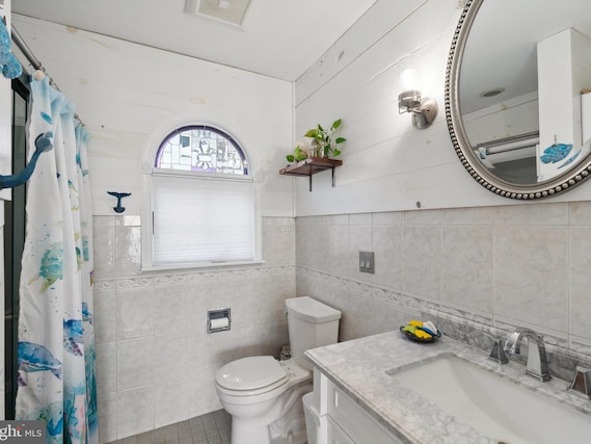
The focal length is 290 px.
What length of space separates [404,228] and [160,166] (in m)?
1.71

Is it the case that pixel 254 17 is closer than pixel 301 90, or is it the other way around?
pixel 254 17

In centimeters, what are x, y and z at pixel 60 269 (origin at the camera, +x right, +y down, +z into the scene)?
(-90, 18, 116)

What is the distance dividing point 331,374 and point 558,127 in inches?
40.6

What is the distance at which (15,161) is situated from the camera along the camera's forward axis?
1152 mm

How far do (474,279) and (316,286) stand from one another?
1.21 meters

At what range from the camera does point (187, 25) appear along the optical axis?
186 cm

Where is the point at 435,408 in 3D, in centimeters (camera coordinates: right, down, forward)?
(37, 49, 76)

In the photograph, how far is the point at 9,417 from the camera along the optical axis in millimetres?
1144

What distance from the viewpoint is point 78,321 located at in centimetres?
129

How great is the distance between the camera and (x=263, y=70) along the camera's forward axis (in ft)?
7.70

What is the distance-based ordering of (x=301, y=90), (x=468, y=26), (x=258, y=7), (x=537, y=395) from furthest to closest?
(x=301, y=90), (x=258, y=7), (x=468, y=26), (x=537, y=395)

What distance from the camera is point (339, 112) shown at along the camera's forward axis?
76.2 inches

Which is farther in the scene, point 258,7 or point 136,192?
point 136,192

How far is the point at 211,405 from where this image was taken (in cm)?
217

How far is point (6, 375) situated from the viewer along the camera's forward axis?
1.14 m

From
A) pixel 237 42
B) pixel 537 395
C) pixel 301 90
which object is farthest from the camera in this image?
pixel 301 90

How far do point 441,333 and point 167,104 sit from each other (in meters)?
2.20

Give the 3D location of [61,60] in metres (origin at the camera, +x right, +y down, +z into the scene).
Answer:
(-1.43, -0.99, 1.86)

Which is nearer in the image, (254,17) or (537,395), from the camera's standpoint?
(537,395)

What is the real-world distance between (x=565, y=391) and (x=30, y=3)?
9.64 ft

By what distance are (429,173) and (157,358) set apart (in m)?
2.06

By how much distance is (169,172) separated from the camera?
6.94 feet
